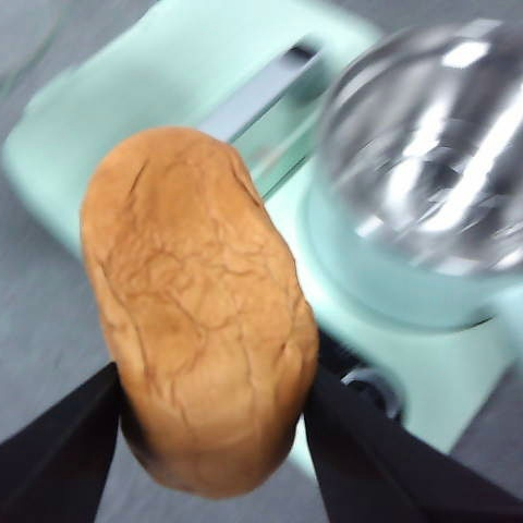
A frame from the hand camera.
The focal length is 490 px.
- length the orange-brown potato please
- approximately 8.7cm
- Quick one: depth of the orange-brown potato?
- approximately 10.5cm
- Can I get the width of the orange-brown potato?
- approximately 4.5cm
